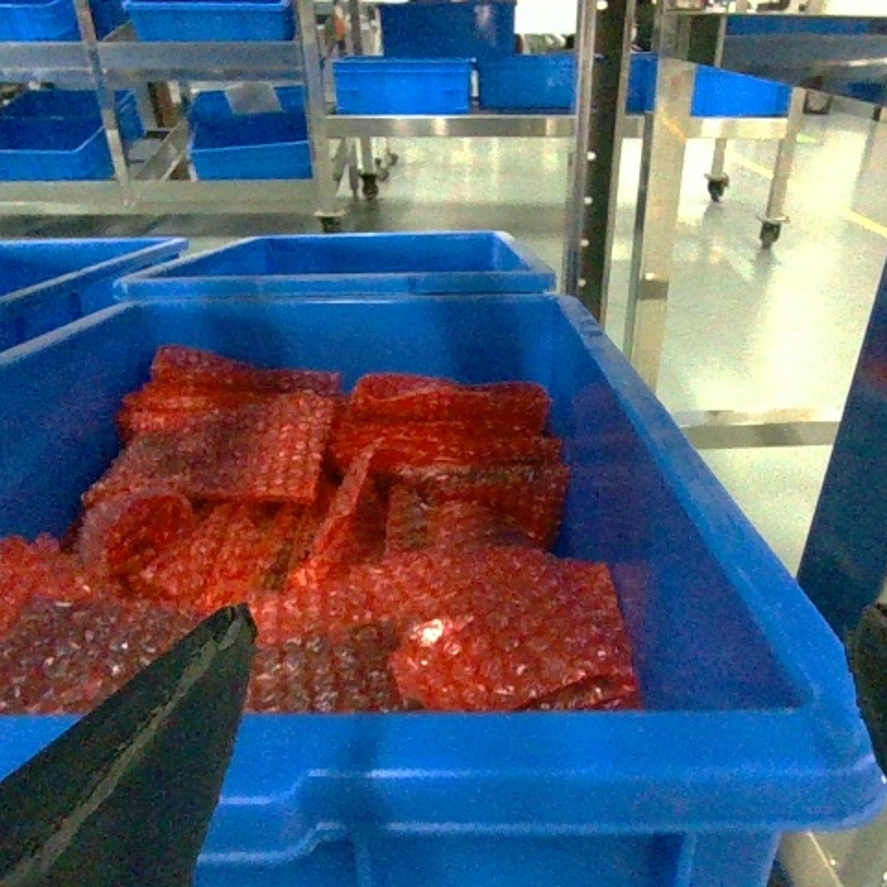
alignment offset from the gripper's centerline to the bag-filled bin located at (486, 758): 0.8 cm to the left, 4.7 cm down.
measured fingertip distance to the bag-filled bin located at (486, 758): 5.0 cm.
